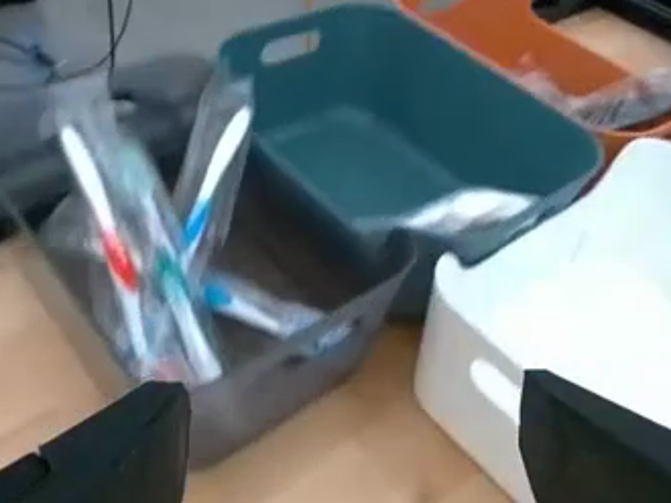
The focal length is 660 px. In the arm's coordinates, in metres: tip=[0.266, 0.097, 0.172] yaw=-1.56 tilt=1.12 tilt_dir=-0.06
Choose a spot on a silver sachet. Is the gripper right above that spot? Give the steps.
Silver sachet: pixel (468, 210)
Going straight down, the gripper lands: below the picture
Offset right in the picture: about 0.096 m
Offset up in the picture: about 0.193 m
Picture right, in the arm's axes = (cos(yaw), sin(yaw)) = (cos(-1.56), sin(-1.56)) = (0.011, -1.000)
Picture up, in the arm's axes = (-sin(yaw), cos(yaw)) = (1.000, 0.011)
Move = offset right * picture right + offset up * picture up = 0.096 * (0.011, -1.000) + 0.193 * (1.000, 0.011) = (0.194, -0.094) m
Target = tip + move = (0.266, 0.097) + (0.194, -0.094) = (0.460, 0.003) m
Length of the move = sqrt(0.194^2 + (-0.094)^2) = 0.216 m
Lined up (within 0.02 m)? 0.216 >= 0.02, so no
